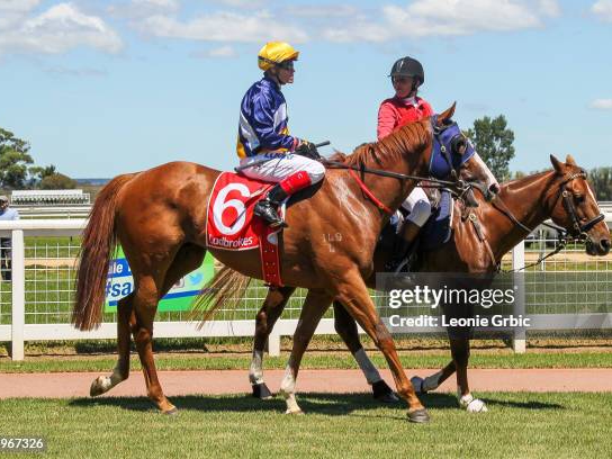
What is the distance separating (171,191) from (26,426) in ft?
6.52

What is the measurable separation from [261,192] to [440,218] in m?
1.50

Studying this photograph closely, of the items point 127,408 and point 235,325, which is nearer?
point 127,408

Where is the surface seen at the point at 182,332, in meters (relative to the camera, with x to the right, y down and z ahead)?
(-1.30, 1.08, 11.39)

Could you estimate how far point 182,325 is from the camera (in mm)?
11393

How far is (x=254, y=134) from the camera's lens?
7.84 meters

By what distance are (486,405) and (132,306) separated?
285 centimetres

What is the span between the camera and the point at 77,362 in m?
10.9

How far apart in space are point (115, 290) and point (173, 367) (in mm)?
1141

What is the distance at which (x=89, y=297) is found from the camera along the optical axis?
8364 mm

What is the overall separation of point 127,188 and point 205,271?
11.2ft

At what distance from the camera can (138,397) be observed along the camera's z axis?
8.79 m

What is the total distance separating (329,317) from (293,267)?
430 centimetres

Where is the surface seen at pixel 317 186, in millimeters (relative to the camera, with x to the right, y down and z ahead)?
(85, -313, 7824)

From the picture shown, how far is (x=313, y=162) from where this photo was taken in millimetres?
7750

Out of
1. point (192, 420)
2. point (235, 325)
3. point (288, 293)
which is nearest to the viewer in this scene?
point (192, 420)

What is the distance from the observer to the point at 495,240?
852 centimetres

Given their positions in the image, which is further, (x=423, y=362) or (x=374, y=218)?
(x=423, y=362)

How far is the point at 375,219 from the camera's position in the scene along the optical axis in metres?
7.81

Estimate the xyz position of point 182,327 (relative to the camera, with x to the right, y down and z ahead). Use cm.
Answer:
(-130, 104, 1139)

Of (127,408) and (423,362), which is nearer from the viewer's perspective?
(127,408)

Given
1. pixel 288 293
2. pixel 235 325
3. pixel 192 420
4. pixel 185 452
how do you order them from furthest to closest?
pixel 235 325 → pixel 288 293 → pixel 192 420 → pixel 185 452

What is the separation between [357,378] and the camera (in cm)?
992
